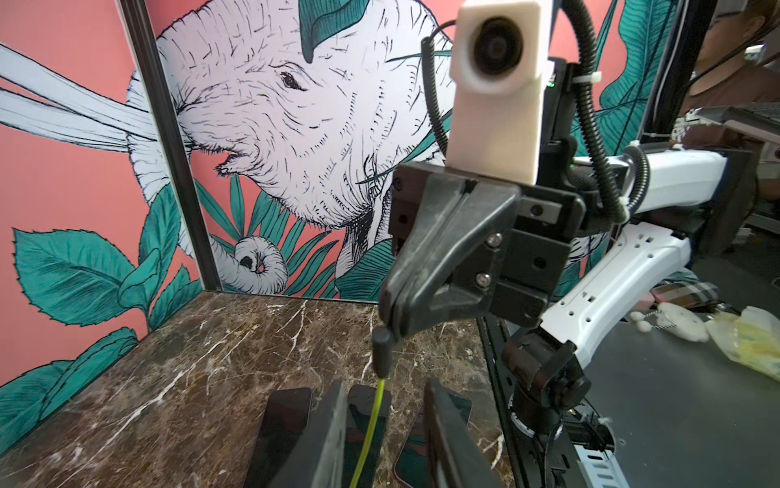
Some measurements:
[request] In a straight line, how far is the slim dark plug at (382, 350) from the fingertips? Give it in m.
[reply] 0.013 meters
